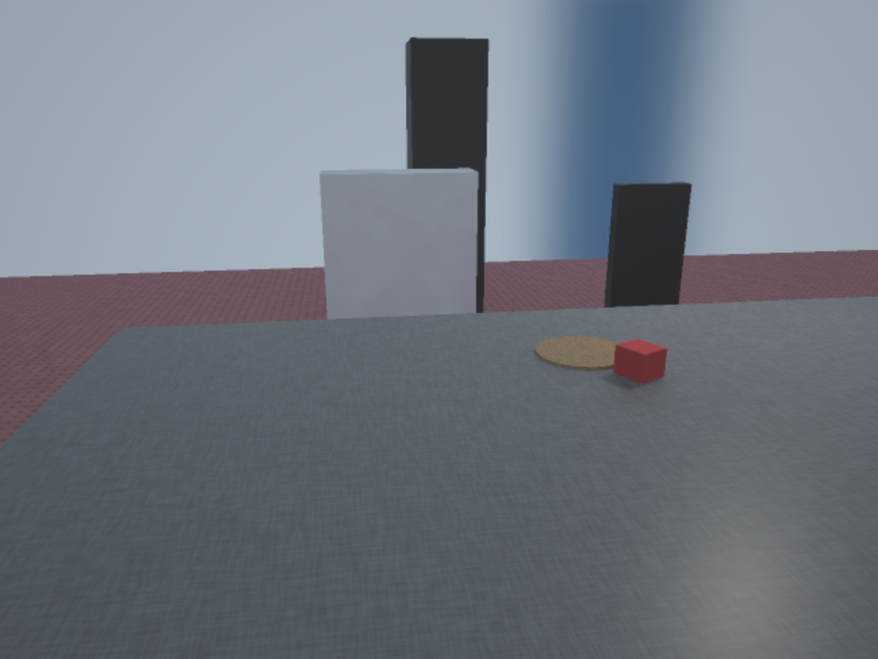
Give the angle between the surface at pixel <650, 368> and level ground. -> Around 90°.
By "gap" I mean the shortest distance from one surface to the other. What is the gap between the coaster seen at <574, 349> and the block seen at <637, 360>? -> Around 0.9 cm.
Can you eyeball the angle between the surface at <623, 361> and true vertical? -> Around 0°.
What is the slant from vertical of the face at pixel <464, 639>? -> Around 90°.
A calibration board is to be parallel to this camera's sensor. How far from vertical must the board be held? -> Around 18°.
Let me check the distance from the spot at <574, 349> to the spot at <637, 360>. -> Around 10.1 cm.
